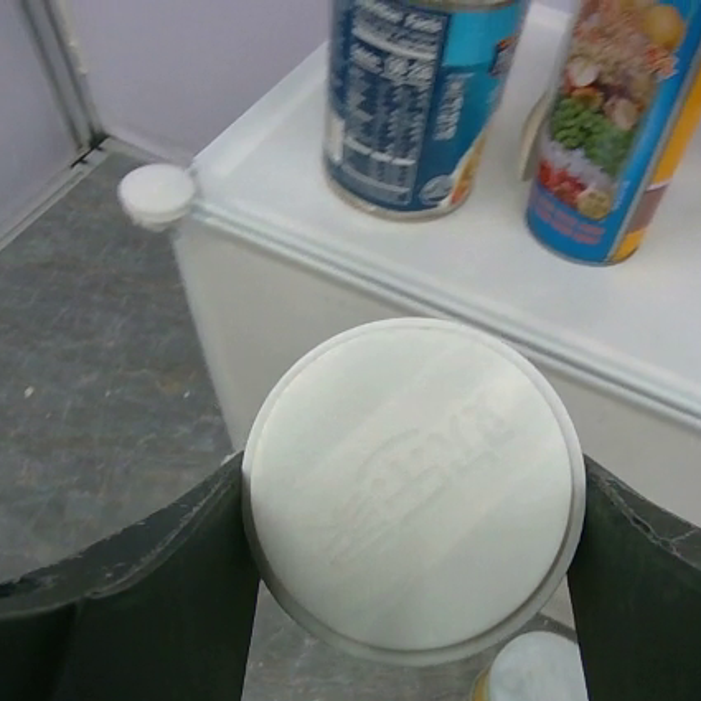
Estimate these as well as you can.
### What would you say the width of the pale translucent lid at (413, 462) is? (Unit: inches)
2.5 inches.

### Can you tell me which is farther away, the can at (419, 66) or the pale translucent lid at (413, 462)?
The can.

